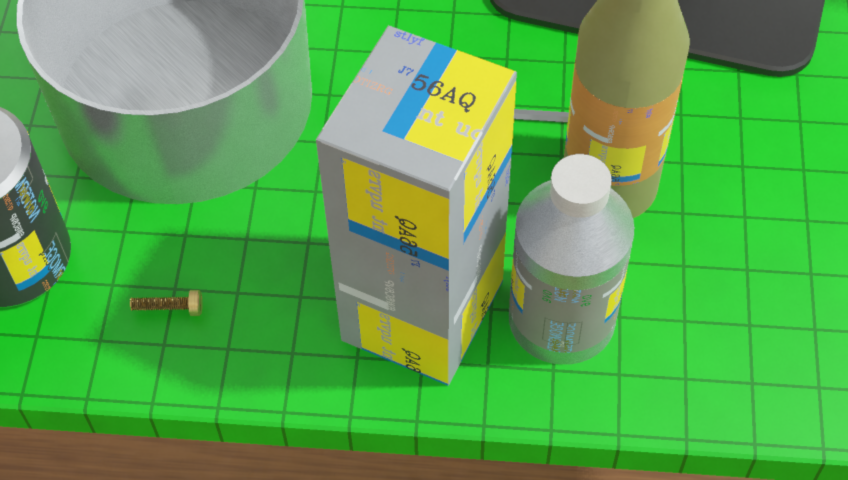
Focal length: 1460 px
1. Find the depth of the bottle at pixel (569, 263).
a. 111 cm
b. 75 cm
b
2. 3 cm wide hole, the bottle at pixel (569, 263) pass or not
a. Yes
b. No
b
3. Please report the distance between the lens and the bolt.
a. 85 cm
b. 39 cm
a
